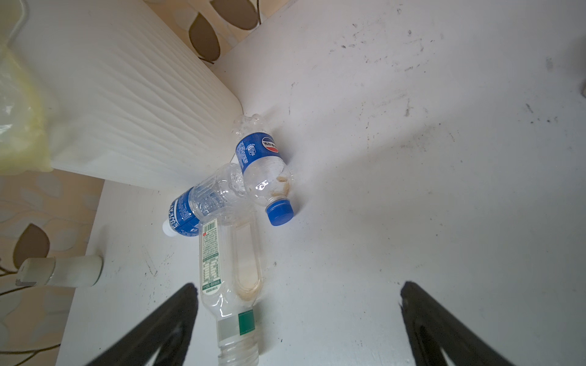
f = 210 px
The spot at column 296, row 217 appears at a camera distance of 267 millimetres.
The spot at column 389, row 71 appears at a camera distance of 267 millimetres.
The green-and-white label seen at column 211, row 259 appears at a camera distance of 240 millimetres.
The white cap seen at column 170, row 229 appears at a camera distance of 331 millimetres.
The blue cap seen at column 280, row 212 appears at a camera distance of 242 millimetres.
